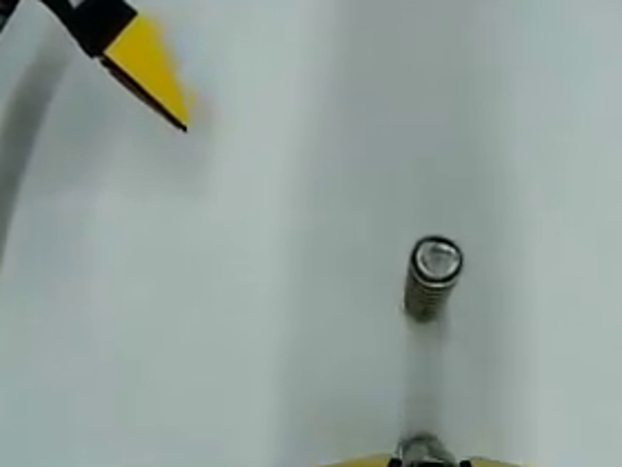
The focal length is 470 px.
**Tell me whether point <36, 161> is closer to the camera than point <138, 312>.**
no

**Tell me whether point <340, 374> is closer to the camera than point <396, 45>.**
yes

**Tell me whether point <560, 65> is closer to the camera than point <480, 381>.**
no

